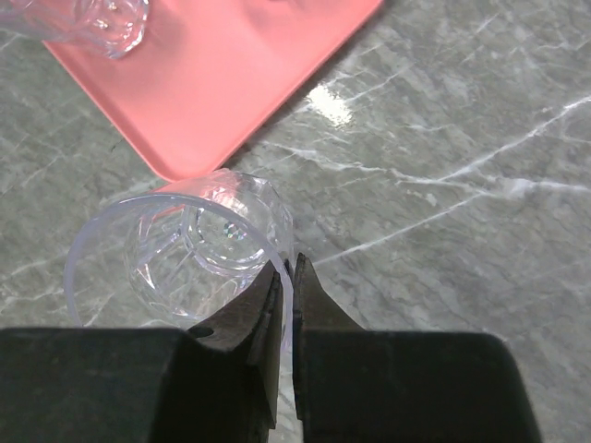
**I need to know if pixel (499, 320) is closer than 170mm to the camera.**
No

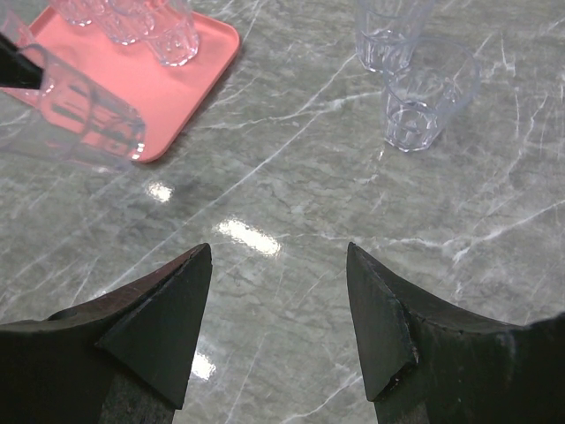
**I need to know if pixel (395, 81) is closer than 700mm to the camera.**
Yes

